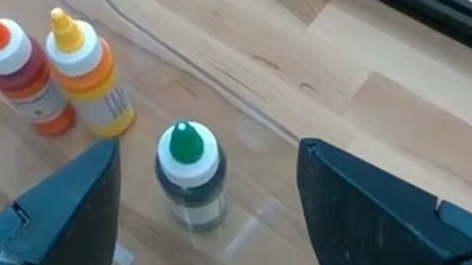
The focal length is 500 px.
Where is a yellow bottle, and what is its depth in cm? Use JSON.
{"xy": [79, 53], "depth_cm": 25.7}
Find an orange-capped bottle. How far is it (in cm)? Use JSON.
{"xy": [11, 54], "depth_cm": 26.4}
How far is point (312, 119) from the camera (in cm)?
33.1
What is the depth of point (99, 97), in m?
0.288
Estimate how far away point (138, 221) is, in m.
0.312
